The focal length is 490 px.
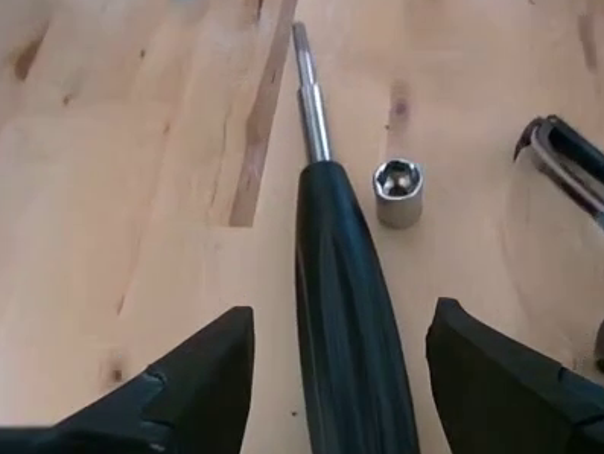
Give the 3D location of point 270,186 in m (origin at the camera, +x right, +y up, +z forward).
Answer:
(-0.012, 0.015, 0.189)

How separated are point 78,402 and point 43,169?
0.105 metres

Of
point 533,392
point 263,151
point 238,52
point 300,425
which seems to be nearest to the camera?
point 533,392

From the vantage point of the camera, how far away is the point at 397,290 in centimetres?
16.2

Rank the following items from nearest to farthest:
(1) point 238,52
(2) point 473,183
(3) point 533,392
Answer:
1. (3) point 533,392
2. (2) point 473,183
3. (1) point 238,52

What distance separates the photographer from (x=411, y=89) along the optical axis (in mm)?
197

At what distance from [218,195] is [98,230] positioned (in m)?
0.051

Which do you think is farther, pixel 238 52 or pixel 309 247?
pixel 238 52

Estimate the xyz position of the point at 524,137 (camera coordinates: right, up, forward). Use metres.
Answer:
(0.073, 0.029, 0.164)

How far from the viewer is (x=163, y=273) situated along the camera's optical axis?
0.594 ft

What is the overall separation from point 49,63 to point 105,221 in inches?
4.06

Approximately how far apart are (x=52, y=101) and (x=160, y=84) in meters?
0.054

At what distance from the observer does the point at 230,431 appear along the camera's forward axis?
0.279 ft

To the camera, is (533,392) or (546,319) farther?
(546,319)

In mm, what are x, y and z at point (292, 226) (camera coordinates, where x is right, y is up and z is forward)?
(-3, 0, 180)

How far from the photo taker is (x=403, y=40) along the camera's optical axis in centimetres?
20.9

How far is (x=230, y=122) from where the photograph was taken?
0.678 feet

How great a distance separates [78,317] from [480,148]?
6.27 inches

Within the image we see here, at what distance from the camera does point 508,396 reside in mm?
71

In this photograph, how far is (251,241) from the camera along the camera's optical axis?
0.592ft

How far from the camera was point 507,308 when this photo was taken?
0.154 meters

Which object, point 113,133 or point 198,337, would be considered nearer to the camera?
point 198,337

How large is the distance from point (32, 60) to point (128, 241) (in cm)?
12.6
